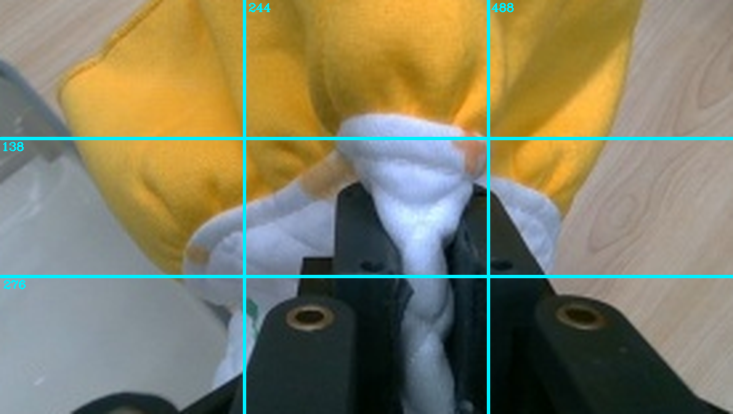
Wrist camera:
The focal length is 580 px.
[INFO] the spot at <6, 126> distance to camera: 32.4 centimetres
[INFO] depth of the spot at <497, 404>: 8.3 centimetres
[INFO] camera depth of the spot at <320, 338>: 6.9 centimetres
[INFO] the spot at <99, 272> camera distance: 32.6 centimetres
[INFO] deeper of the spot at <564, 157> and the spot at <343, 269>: the spot at <564, 157>
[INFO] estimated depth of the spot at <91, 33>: 39.9 centimetres
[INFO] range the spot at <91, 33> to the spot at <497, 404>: 41.0 centimetres
